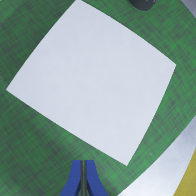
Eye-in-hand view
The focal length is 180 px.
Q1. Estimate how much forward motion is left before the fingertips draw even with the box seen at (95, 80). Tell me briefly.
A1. Approx. 11.2 cm.

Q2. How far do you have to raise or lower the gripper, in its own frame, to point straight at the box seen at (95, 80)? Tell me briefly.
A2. Roughly 3.0 cm up.

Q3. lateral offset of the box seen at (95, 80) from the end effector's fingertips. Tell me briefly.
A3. For the box seen at (95, 80): 1.5 cm to the right.

